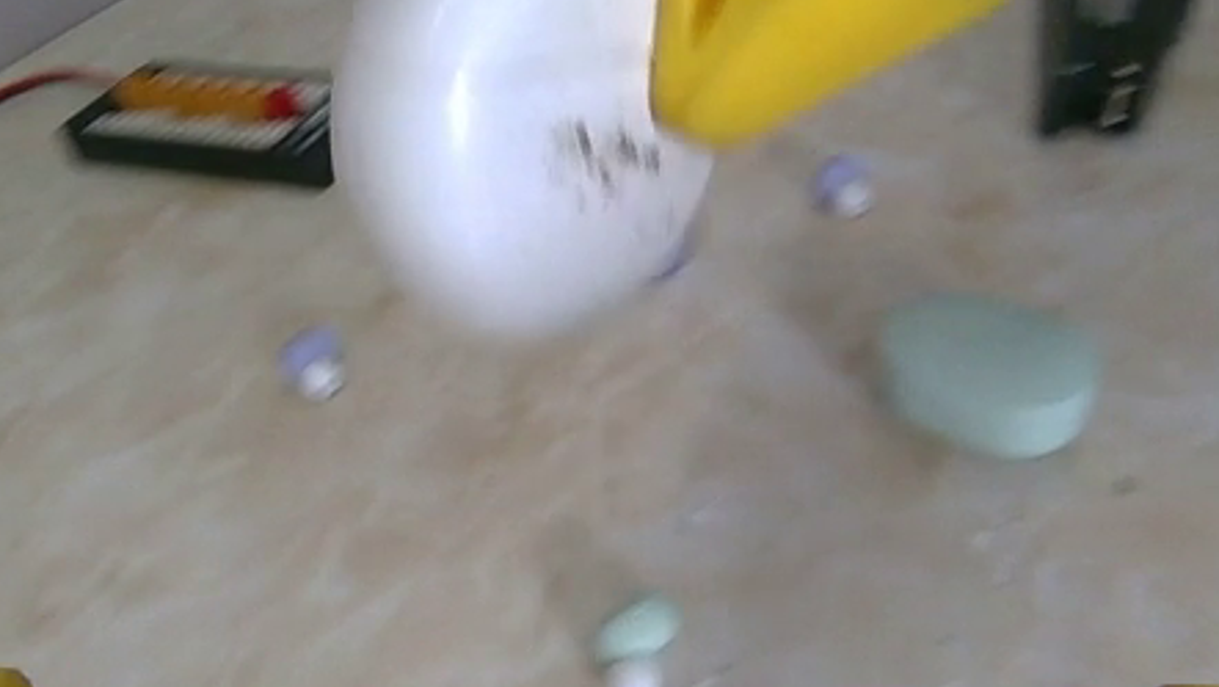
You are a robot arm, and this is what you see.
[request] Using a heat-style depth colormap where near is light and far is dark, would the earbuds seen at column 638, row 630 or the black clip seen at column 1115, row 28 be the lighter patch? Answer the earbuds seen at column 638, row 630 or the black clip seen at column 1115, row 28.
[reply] The earbuds.
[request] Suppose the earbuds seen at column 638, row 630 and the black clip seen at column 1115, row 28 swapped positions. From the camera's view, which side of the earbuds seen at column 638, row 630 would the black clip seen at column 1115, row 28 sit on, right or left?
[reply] Left.
